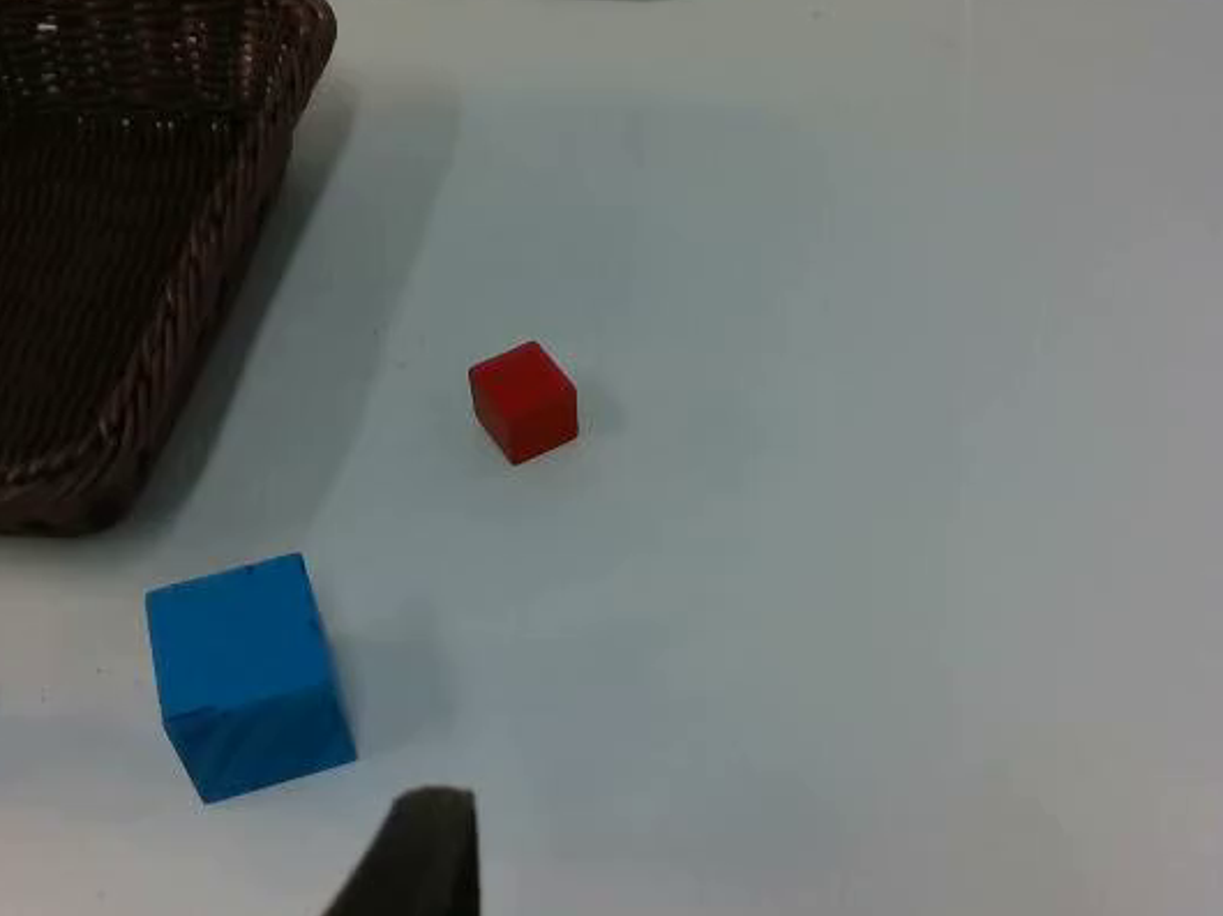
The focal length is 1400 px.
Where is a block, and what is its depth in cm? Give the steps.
Location: (241, 649)
Edges: (216, 573), (271, 783)
Span in the image = √((271 − 216)² + (783 − 573)²) = 217 px
Physical span ≈ 6.7 cm
Distance from the camera = focal length × physical span / span in the image = 1400 × 6.7 / 217 = 43.2 cm
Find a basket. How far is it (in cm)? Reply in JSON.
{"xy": [44, 162], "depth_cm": 64.3}
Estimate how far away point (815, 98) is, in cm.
65.4
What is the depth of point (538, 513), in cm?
50.2
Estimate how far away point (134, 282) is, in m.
0.587
